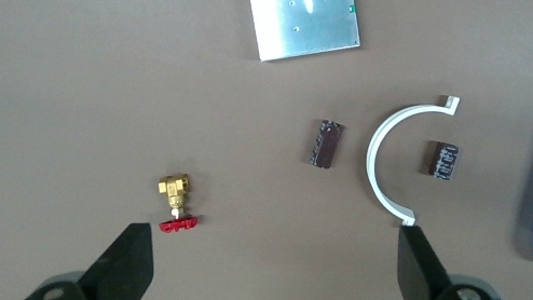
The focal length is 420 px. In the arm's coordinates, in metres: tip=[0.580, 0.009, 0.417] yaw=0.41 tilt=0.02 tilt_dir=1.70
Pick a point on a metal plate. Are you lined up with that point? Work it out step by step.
Metal plate: at (303, 15)
Going straight down, the gripper lands at: (292, 114)
Error right in the picture ≈ 0.018 m
Error up in the picture ≈ 0.132 m
Picture right, in the arm's axes = (cos(yaw), sin(yaw)) = (cos(0.41), sin(0.41)) = (0.917, 0.399)
Picture up, in the arm's axes = (-sin(yaw), cos(yaw)) = (-0.399, 0.917)
Move = error right × picture right + error up × picture up = 0.018 × (0.917, 0.399) + 0.132 × (-0.399, 0.917) = (-0.036, 0.128) m
Target = tip + move = (0.580, 0.009) + (-0.036, 0.128) = (0.544, 0.137) m
Distance to move = √((-0.036)² + 0.128²) = 0.133 m
Lined up (within 0.02 m)? 0.133 ≥ 0.02, so no
